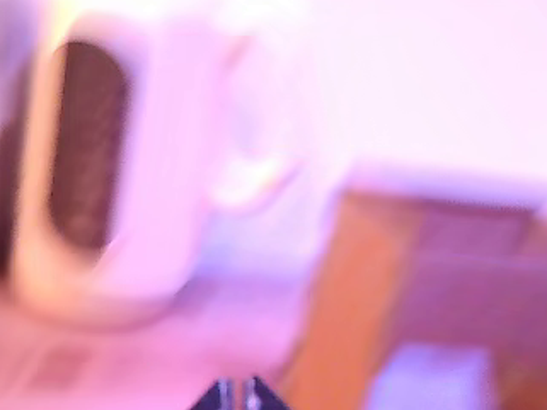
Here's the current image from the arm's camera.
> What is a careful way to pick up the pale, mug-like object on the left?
Grip it gently and keep it steady, in case it is breakable or has something inside.
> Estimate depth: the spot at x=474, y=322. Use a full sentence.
The estimated depth of the spot at x=474, y=322 from the camera is 43.7 centimeters.
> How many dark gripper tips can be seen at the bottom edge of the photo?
Two dark tips can be seen at the bottom edge.
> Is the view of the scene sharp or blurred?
Very blurred
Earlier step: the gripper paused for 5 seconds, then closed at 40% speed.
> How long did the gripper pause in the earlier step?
The gripper paused for 5 seconds.
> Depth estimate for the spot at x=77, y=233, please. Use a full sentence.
The spot at x=77, y=233 is at a depth of 55.8 centimeters.
